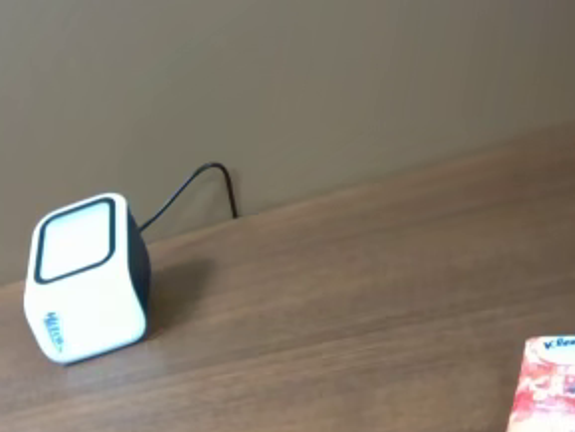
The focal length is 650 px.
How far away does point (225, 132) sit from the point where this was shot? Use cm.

approx. 62 centimetres

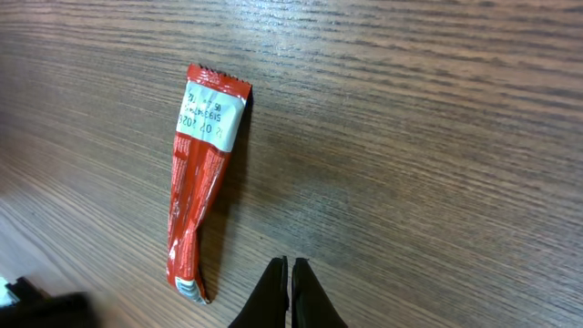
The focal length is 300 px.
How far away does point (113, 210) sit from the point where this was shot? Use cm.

approx. 22 centimetres

